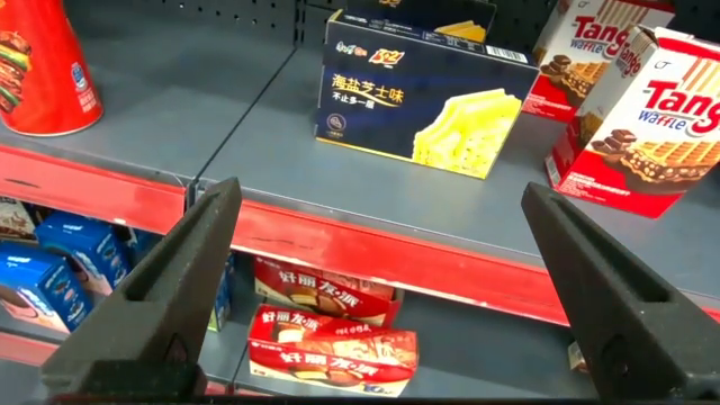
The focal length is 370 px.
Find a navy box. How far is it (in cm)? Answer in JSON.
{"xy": [423, 90], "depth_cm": 30.2}
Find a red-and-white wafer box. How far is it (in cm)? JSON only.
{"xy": [636, 151], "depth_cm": 30.6}
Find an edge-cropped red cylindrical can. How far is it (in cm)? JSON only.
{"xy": [51, 106], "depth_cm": 27.4}
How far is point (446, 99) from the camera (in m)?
0.305
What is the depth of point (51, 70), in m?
0.262
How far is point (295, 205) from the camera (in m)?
0.285
